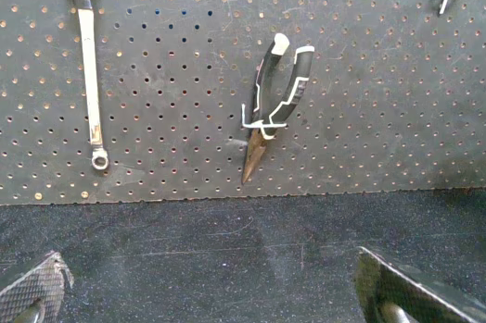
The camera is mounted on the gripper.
What's the remaining forward stroke to the wrench?
A) 0.331 metres
B) 0.222 metres
C) 0.495 metres
D) 0.149 metres
Answer: B)
What's the remaining forward stroke to the pliers near (264, 131)?
A) 0.153 metres
B) 0.226 metres
C) 0.335 metres
Answer: B)
Which direction, left or right, aligns the end effector with the wrench?
A) right
B) left
Answer: B)
